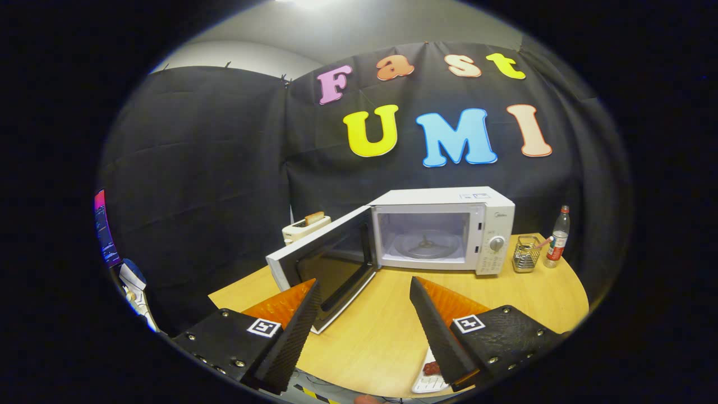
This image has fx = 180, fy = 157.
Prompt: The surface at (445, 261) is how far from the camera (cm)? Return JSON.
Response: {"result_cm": 46.0}

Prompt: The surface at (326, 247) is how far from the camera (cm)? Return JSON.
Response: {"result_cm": 34.1}

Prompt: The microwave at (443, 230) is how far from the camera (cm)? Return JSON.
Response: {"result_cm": 63.1}

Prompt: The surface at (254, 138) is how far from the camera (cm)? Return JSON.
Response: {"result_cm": 85.4}

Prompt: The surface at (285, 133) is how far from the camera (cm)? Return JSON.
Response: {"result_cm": 104.2}

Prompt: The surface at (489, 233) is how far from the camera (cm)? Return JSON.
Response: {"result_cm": 35.6}

